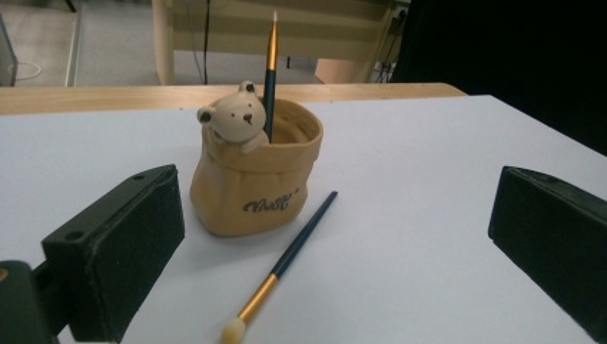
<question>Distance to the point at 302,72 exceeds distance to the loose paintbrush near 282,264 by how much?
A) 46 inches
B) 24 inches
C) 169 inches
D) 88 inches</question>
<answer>D) 88 inches</answer>
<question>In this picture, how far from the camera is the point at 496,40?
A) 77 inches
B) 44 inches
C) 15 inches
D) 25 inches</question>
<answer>B) 44 inches</answer>
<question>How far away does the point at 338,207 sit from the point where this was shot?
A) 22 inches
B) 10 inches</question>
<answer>B) 10 inches</answer>
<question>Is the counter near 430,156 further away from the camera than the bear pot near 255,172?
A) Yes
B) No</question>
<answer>A) Yes</answer>
